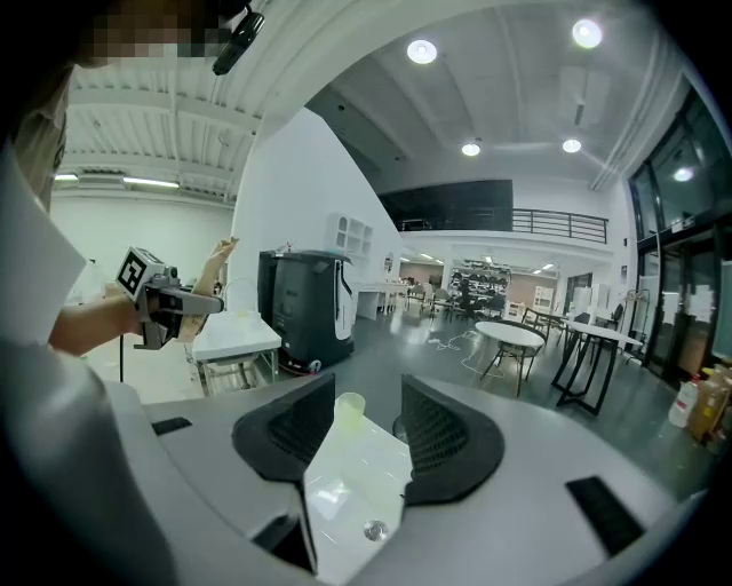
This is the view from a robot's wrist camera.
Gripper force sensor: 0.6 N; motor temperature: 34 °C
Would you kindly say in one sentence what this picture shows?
It shows a gripper's view of a spacious indoor work area with tables, chairs, a large dark machine and part of a person on the left.
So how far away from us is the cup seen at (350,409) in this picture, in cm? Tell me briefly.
44 centimetres or so.
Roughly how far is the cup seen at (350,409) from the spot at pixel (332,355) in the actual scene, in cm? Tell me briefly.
About 120 centimetres apart.
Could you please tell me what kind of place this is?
It is a large indoor workspace with a grey floor and white walls.
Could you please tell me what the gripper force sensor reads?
0.6 N
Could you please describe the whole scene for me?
This is a wide fisheye view of a large, bright indoor space with white walls, a high ceiling with round lights, and a balcony with a railing. Black gripper fingers are at the bottom around a pale, translucent object, and on the left a person is near a device bearing a black and white square marker. Further back there are a tall dark machine, a round white table, chairs and other tables.
